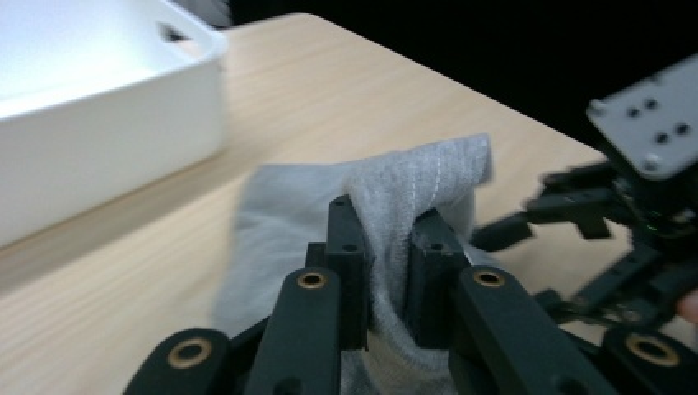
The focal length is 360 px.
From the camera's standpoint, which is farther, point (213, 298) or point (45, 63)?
point (45, 63)

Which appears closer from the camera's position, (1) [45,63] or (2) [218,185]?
(2) [218,185]

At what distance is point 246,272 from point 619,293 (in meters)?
0.213

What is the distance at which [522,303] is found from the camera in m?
0.064

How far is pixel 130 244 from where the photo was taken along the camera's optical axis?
245mm

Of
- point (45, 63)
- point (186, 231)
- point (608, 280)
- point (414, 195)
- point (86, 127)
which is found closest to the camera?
point (414, 195)

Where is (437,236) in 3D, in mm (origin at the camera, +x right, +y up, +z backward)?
(22, -10, -87)

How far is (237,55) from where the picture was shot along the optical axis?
464mm

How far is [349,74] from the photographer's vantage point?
46.6 centimetres

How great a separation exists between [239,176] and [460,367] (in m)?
0.265

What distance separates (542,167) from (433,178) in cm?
32.6

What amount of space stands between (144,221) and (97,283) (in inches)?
2.09

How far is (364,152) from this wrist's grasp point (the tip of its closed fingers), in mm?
245

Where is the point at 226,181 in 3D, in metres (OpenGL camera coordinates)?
(-0.101, 0.012, -0.298)

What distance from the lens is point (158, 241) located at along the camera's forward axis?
0.250m

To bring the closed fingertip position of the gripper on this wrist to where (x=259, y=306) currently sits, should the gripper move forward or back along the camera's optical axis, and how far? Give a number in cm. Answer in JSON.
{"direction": "forward", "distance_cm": 10.5}

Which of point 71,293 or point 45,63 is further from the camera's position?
point 45,63

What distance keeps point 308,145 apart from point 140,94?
0.154 m

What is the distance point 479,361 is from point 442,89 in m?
0.450

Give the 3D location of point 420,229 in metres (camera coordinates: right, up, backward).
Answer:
(0.019, -0.008, -0.091)

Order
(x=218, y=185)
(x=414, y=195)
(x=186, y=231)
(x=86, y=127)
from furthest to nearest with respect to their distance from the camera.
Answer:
(x=218, y=185) → (x=186, y=231) → (x=86, y=127) → (x=414, y=195)

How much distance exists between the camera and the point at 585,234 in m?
0.230

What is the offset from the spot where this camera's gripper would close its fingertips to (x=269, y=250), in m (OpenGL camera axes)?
(-0.065, -0.031, -0.135)

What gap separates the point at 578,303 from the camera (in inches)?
7.23

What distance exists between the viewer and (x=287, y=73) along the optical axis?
1.464 feet

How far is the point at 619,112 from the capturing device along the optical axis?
17.5cm

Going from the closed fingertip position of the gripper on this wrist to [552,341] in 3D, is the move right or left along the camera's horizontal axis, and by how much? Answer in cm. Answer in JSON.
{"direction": "right", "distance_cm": 2.0}
